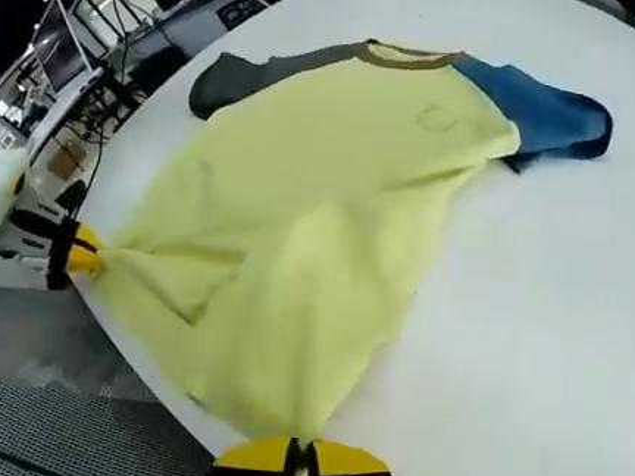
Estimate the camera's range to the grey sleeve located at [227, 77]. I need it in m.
roughly 0.393 m
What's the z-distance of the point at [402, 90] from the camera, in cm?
roughly 26.8 cm
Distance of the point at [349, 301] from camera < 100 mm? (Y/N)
N
